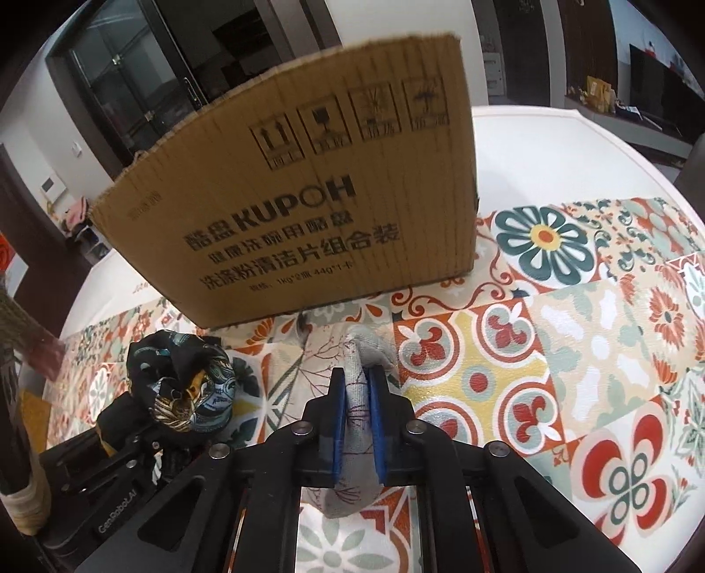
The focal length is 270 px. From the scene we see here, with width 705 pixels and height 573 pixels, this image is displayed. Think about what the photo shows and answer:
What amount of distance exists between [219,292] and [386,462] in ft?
0.53

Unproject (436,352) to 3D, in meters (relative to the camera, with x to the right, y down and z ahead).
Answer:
(0.048, 0.030, 0.157)

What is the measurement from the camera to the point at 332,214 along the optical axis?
13.1 cm

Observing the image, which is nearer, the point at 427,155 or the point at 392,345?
the point at 427,155

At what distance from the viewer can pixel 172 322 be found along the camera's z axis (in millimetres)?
252

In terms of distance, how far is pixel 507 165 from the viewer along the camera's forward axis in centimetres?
24.2

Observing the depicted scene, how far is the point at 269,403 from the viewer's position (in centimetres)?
17.0

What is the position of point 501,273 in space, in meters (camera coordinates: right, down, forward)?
(0.103, -0.022, 0.174)

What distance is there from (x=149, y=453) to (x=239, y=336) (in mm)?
124

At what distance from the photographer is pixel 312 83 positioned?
0.08 meters

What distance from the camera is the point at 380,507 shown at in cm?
11.5

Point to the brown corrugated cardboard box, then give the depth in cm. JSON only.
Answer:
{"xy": [317, 194], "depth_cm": 12.0}

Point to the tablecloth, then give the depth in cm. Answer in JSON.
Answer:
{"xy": [550, 335], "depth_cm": 13.9}

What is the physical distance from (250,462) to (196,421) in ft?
0.26

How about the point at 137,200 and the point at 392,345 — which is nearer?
the point at 137,200

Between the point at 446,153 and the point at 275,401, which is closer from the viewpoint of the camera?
the point at 446,153

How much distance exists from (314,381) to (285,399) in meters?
0.04

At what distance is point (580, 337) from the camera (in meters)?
0.13

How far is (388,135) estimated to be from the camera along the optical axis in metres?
0.10
